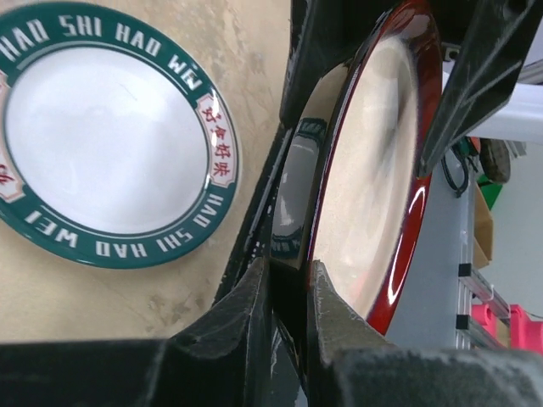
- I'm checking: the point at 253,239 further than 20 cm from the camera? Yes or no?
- yes
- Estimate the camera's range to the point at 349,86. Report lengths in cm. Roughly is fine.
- around 12 cm
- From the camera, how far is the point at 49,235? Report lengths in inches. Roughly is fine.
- around 10 in
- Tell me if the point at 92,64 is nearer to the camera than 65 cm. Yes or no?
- yes
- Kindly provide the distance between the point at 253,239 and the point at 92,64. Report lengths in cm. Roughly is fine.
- around 21 cm
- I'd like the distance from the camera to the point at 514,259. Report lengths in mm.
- around 2361 mm
